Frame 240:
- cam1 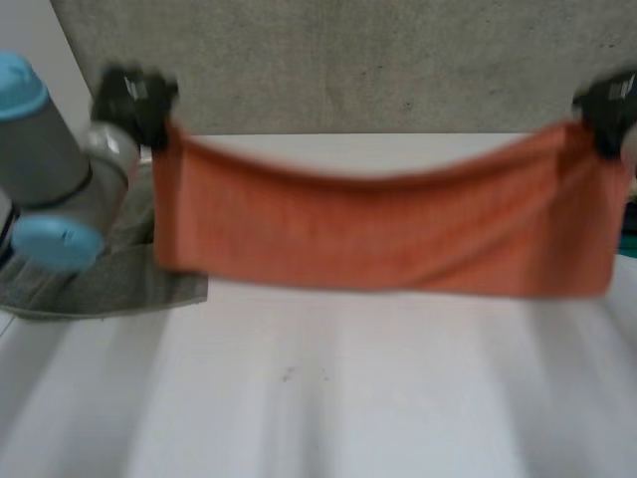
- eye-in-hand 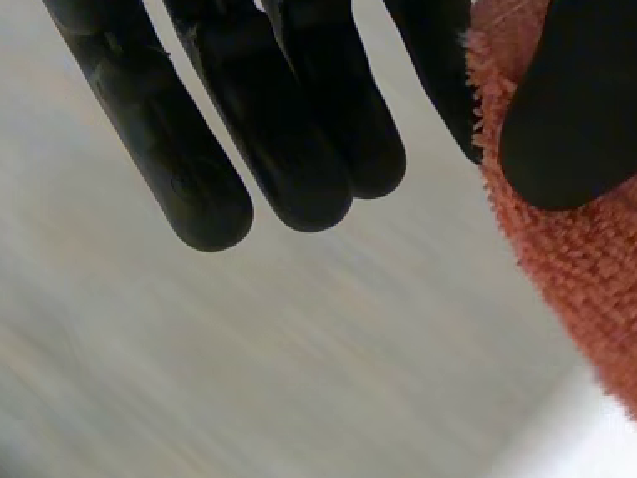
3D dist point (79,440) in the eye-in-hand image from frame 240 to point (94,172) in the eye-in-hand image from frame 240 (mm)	218
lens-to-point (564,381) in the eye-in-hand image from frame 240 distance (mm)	563
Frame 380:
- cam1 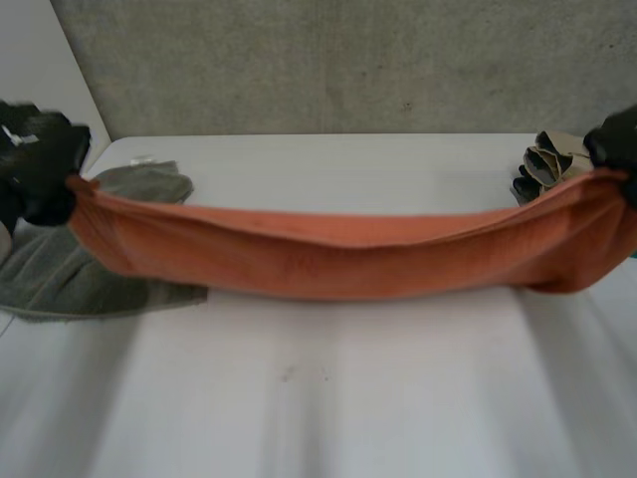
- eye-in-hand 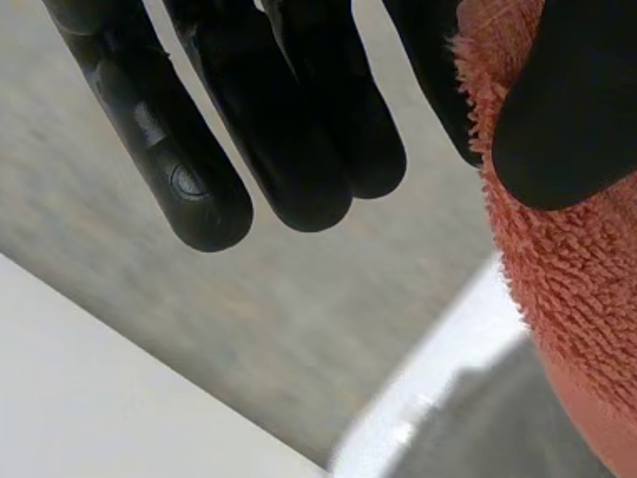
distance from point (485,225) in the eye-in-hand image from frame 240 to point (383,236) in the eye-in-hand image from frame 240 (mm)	89
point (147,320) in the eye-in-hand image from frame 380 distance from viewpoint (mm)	746
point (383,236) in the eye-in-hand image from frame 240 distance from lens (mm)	554
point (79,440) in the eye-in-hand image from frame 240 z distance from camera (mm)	555
